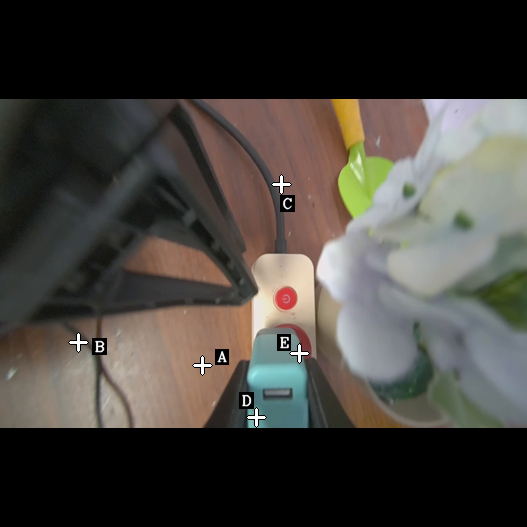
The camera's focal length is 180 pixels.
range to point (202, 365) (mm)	151
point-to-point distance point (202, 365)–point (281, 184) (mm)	165
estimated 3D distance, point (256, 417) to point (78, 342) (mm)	156
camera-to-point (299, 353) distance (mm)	82
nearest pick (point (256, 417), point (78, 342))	point (256, 417)
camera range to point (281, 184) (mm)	177
